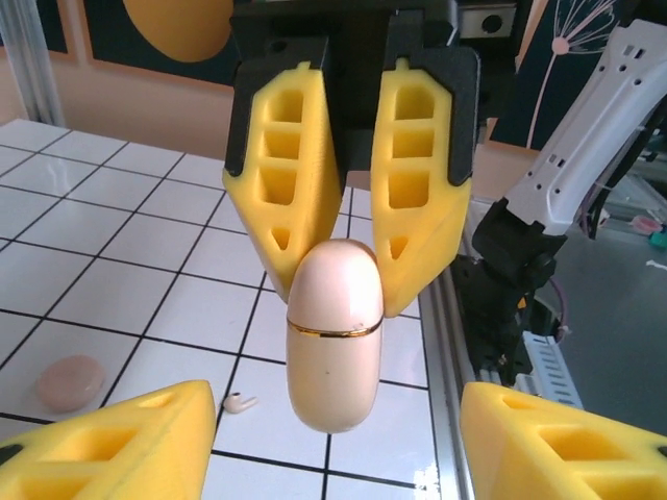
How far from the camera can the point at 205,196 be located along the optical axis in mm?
629

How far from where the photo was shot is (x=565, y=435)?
0.229 feet

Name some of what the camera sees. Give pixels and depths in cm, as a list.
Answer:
- charging case (334, 343): 8.9 cm
- white gridded table (124, 260): 49.3 cm

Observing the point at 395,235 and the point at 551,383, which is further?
the point at 551,383

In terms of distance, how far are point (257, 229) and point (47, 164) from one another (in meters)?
0.67

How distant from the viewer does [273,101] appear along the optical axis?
0.12 meters

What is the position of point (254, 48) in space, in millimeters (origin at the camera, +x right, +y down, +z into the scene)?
(-26, -68, 137)

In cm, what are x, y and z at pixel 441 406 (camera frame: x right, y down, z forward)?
(11.1, 15.6, 41.6)

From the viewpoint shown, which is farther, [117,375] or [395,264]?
[117,375]

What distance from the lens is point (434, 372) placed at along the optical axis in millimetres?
447

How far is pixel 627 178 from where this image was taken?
1.00 m

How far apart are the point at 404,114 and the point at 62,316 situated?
0.43 metres

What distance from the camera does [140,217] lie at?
56.3 cm

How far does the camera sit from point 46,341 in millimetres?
392

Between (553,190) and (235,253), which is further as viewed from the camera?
(235,253)

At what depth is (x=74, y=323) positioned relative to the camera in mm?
413

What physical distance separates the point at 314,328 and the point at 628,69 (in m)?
0.41

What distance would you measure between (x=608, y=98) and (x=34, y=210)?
664mm
